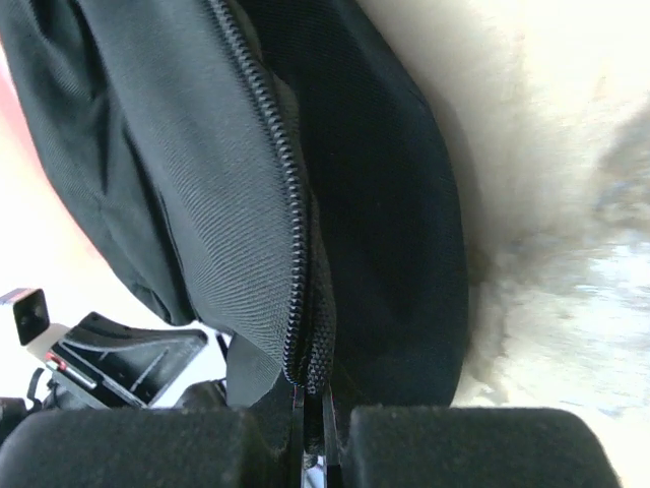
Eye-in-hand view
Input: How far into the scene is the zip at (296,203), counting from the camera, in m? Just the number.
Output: 0.107
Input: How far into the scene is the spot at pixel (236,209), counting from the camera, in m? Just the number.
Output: 0.127
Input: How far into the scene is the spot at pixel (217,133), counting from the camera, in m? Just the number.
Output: 0.125
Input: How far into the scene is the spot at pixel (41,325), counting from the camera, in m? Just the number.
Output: 0.398
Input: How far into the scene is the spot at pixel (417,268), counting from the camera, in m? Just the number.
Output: 0.161
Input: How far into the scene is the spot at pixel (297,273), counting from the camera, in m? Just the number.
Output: 0.109
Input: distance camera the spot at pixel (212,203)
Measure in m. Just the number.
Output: 0.135
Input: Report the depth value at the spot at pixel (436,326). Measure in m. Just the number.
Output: 0.170
